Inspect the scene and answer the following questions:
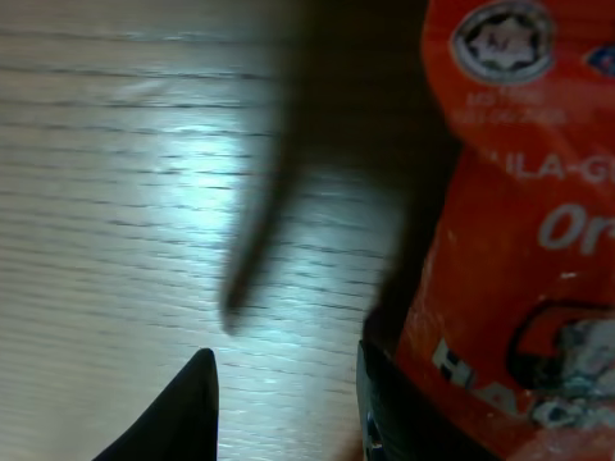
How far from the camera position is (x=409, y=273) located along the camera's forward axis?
0.09 metres

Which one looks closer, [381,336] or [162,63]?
[162,63]

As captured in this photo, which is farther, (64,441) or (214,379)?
(64,441)

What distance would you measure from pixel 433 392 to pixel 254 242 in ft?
0.15

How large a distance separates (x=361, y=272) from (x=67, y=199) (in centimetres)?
6.4

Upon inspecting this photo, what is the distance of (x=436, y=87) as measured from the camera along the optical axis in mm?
62

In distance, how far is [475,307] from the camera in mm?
68

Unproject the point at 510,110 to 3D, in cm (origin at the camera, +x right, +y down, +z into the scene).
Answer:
(2.8, -1.6, 5.9)

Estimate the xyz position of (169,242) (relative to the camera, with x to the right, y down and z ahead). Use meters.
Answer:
(-0.030, 0.003, 0.088)

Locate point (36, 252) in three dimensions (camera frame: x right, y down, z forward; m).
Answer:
(-0.064, 0.005, 0.094)

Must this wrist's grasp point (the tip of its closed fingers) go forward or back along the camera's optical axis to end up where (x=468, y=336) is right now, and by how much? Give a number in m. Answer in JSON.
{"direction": "back", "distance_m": 0.025}

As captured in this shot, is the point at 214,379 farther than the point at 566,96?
Yes

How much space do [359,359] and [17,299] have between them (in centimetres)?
8.9

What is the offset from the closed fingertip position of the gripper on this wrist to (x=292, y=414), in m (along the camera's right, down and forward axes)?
(0.003, 0.018, 0.025)

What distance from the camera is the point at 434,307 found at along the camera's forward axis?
74mm

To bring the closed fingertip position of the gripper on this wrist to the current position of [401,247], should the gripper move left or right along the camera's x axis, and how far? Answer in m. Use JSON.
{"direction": "right", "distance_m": 0.026}

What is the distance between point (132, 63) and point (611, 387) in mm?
93

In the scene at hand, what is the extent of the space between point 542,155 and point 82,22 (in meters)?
0.07

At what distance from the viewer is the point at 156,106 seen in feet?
0.23

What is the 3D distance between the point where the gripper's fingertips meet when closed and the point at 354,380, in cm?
2.4

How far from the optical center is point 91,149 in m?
0.08

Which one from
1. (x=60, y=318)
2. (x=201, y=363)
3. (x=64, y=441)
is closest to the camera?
(x=201, y=363)

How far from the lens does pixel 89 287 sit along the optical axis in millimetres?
98

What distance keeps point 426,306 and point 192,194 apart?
1.92 inches

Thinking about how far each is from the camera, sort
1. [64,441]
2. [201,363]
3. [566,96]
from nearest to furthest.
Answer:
1. [566,96]
2. [201,363]
3. [64,441]

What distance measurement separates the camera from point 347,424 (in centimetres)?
11.9

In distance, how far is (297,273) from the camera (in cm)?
9.0
